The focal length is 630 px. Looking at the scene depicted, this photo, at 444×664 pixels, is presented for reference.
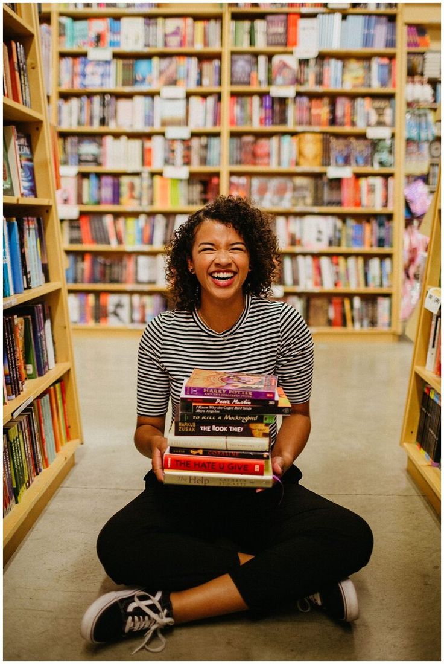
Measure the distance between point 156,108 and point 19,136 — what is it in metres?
2.88

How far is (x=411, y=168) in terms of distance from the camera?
4.87 m

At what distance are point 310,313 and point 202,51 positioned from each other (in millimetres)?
2152

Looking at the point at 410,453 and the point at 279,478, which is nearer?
the point at 279,478

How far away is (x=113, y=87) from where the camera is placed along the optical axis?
486 centimetres

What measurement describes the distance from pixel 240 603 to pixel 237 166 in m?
3.92

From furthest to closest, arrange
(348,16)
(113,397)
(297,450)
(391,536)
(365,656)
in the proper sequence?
(348,16) → (113,397) → (391,536) → (297,450) → (365,656)

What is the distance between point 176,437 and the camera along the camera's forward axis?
1.38 metres

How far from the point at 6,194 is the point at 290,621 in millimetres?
1491

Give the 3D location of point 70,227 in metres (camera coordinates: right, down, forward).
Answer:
(-1.20, -0.82, 5.02)

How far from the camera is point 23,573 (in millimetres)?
1715

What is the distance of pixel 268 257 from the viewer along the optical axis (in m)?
1.74

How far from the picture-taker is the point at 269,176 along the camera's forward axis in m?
5.02

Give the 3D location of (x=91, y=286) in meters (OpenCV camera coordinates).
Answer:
(-1.04, -0.36, 5.04)

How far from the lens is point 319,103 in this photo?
15.9ft

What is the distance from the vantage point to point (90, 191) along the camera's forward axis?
16.3 ft

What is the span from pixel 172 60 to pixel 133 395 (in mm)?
2739

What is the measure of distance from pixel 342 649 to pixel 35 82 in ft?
6.52

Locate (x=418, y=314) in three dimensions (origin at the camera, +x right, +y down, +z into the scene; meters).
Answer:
(0.73, -0.07, 2.37)

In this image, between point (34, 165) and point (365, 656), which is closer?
point (365, 656)

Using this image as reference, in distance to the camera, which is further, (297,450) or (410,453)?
(410,453)

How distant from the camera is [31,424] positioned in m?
2.07

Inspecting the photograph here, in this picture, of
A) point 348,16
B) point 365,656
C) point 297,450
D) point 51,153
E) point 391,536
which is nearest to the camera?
point 365,656
